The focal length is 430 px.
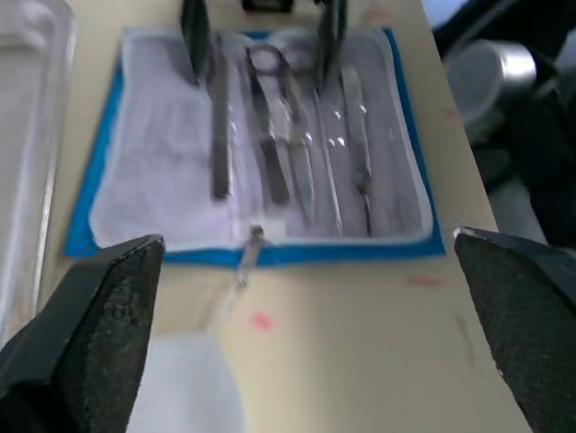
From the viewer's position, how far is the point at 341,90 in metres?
0.26

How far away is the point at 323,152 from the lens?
238mm

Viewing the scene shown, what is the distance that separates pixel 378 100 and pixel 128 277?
216 mm

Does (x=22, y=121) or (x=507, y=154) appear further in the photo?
(x=507, y=154)

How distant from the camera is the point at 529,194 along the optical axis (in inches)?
15.86

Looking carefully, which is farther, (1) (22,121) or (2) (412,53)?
(2) (412,53)

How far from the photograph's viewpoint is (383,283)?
20.8 cm

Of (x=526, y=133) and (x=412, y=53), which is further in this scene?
(x=526, y=133)

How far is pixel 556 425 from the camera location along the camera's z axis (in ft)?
0.23

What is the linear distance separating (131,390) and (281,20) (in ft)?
0.91

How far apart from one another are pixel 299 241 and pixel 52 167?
5.37 inches

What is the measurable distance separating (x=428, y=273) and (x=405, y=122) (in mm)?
92

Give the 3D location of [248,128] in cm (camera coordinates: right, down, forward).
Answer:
(-2.3, -4.9, 24.1)

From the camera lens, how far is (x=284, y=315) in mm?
199

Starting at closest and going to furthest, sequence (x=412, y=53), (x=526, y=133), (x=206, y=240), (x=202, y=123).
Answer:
1. (x=206, y=240)
2. (x=202, y=123)
3. (x=412, y=53)
4. (x=526, y=133)

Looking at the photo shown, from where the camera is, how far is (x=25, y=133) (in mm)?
240

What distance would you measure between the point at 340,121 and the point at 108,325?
204 millimetres

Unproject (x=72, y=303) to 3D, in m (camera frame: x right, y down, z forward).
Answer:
(-0.033, 0.013, 0.065)

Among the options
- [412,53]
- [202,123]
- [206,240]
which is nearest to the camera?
[206,240]

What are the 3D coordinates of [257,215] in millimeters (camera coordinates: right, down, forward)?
(-15, -1, 215)

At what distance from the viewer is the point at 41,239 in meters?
0.20

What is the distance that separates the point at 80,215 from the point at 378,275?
14.9 cm

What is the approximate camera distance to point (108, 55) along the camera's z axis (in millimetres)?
271
